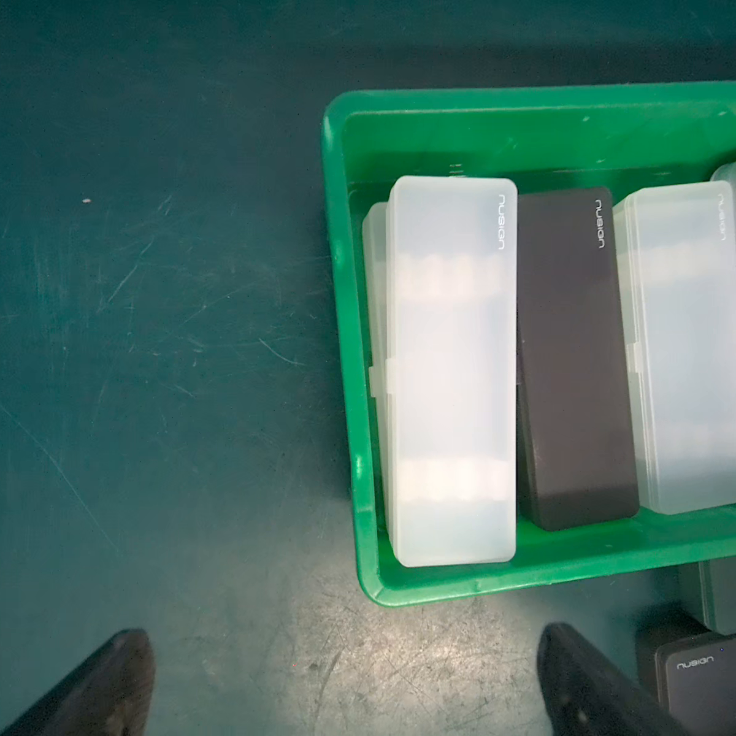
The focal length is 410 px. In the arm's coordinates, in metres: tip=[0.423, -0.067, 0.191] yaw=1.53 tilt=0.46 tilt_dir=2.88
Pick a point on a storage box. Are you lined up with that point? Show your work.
Storage box: at (594, 105)
Spot straight below the gripper: (321, 457)
Gap right in the picture ≈ 0.145 m
Gap up in the picture ≈ 0.184 m
Picture right, in the arm's axes = (cos(yaw), sin(yaw)) = (cos(1.53), sin(1.53)) = (0.041, 0.999)
Picture up, in the arm's axes = (-sin(yaw), cos(yaw)) = (-0.999, 0.041)
Move = gap right × picture right + gap up × picture up = 0.145 × (0.041, 0.999) + 0.184 × (-0.999, 0.041) = (-0.178, 0.152) m
Goal = tip + move = (0.423, -0.067) + (-0.178, 0.152) = (0.245, 0.085) m
Length of the move = √((-0.178)² + 0.152²) = 0.234 m
Lined up (within 0.02 m)? 0.234 ≥ 0.02, so no
